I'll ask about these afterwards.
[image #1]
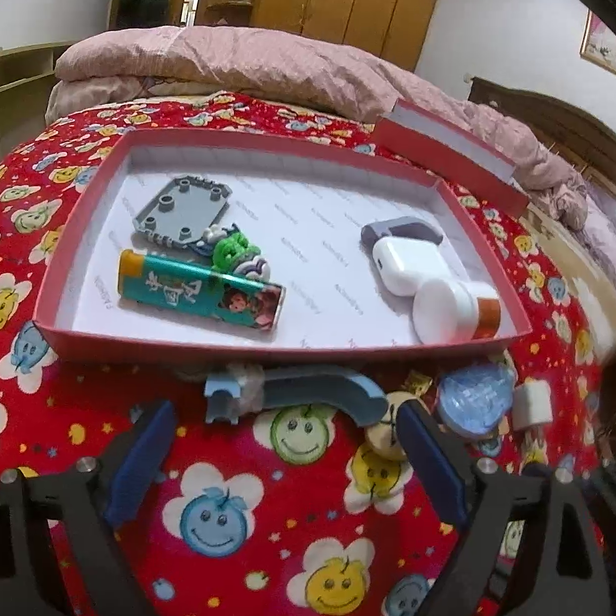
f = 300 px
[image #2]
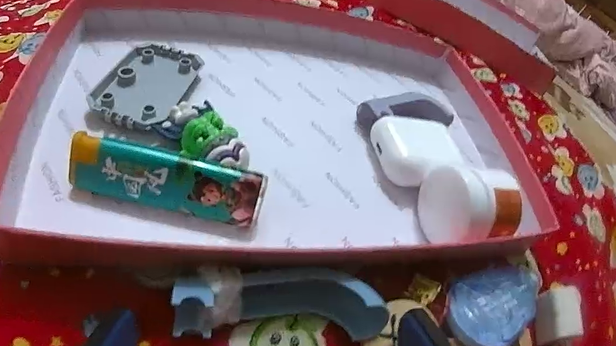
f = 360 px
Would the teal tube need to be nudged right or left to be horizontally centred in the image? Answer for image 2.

Right.

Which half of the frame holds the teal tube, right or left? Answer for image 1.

Left.

